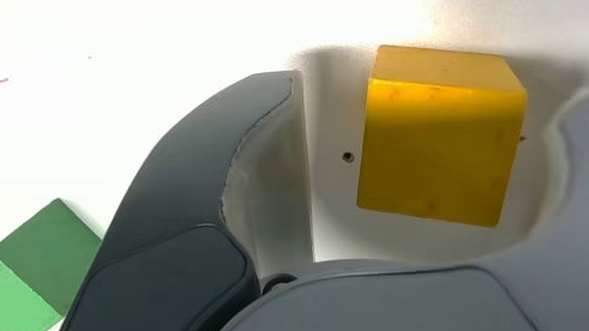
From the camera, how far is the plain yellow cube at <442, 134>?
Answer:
12.9cm
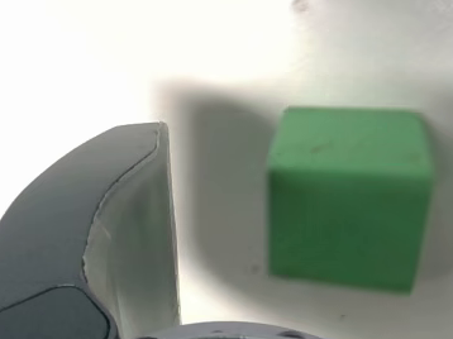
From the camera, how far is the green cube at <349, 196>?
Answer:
12.7cm
